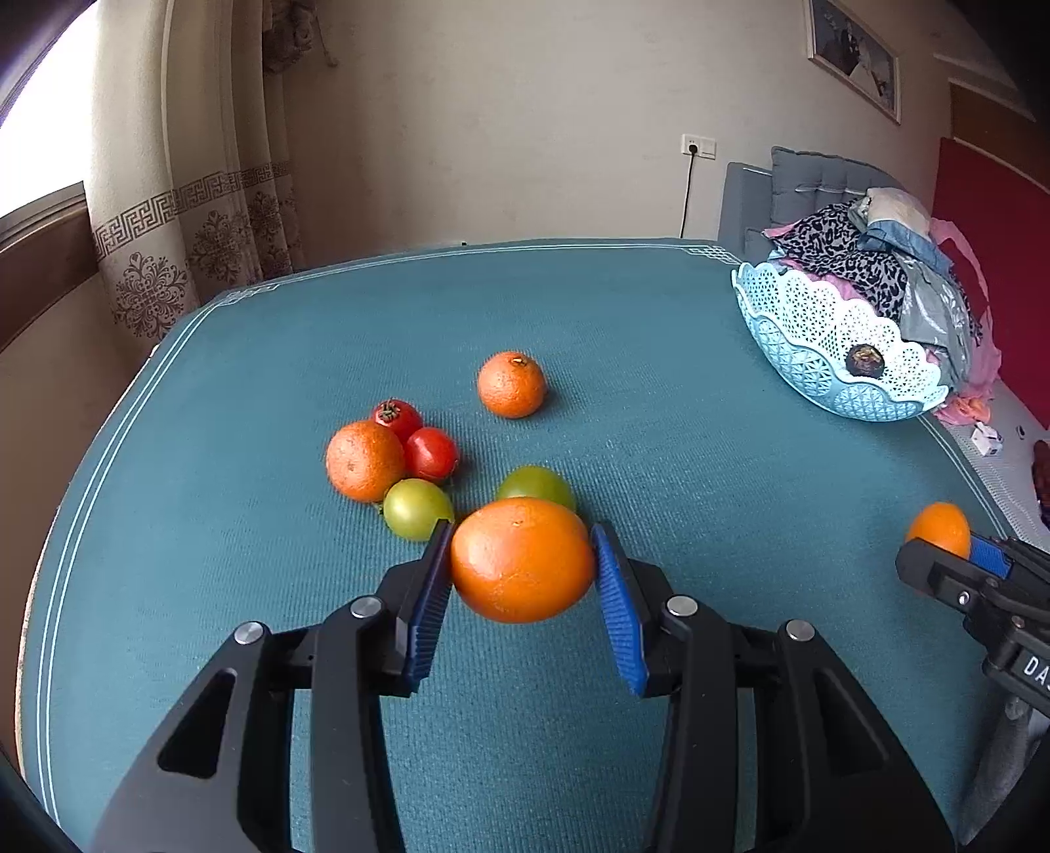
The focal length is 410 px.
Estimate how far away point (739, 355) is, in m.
0.300
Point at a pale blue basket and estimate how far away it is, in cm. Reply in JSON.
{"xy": [800, 321], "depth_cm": 32.3}
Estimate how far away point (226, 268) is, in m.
0.556
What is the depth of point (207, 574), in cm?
14.8
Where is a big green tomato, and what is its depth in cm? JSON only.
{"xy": [413, 504], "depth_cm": 16.3}
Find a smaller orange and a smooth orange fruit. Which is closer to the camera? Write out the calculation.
Smaller orange: at (512, 386), depth ~ 22.2 cm
Smooth orange fruit: at (523, 558), depth ~ 10.0 cm
Comparison: 10.0 < 22.2
Closer to the camera: smooth orange fruit
